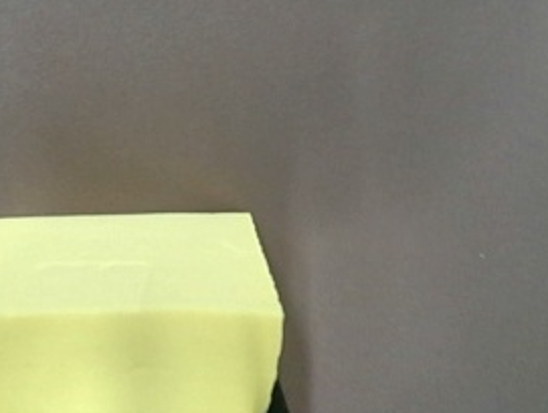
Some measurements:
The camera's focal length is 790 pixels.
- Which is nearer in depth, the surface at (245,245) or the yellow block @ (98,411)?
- The yellow block @ (98,411).
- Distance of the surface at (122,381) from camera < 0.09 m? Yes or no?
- No.
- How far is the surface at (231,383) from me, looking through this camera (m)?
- 0.131 m.
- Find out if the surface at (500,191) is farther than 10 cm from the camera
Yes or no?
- Yes.
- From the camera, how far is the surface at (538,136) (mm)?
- 198 mm.
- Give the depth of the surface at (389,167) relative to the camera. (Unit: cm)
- 19.4 cm.
